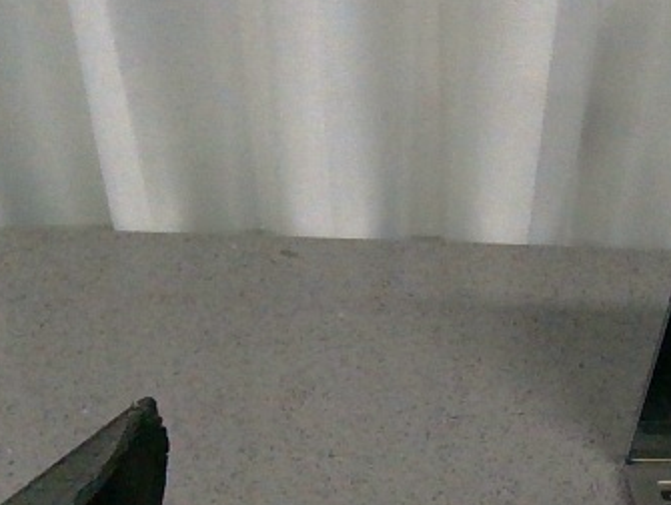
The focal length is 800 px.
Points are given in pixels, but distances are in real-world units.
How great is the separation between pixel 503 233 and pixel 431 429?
8.75 inches

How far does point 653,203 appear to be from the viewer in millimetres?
635

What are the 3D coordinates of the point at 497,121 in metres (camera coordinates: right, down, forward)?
(0.119, -0.096, 0.576)

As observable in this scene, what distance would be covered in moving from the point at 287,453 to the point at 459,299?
187 millimetres

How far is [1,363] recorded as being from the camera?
513 millimetres

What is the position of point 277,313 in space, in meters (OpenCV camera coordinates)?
(-0.039, 0.042, 0.554)

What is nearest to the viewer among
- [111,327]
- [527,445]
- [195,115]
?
[527,445]

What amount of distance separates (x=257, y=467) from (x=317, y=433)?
1.55 inches

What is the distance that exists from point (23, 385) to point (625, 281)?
0.416 metres

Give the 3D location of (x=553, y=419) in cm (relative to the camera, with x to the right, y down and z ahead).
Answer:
(12.8, 9.8, 45.8)

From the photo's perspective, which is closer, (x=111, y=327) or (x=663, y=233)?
(x=111, y=327)

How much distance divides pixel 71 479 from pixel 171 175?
56.1cm

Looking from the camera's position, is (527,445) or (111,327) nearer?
(527,445)

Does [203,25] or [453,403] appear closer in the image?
[453,403]

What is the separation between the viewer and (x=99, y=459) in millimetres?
86

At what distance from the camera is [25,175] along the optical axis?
671 millimetres

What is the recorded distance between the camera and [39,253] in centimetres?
62.7

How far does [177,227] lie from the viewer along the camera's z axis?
65.7cm

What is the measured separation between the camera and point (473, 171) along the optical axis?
0.607 m

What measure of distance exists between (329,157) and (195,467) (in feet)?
0.835

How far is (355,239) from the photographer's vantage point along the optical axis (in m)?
0.640

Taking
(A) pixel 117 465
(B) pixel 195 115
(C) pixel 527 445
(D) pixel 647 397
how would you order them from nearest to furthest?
(A) pixel 117 465 → (D) pixel 647 397 → (C) pixel 527 445 → (B) pixel 195 115

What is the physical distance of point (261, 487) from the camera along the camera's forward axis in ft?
1.374
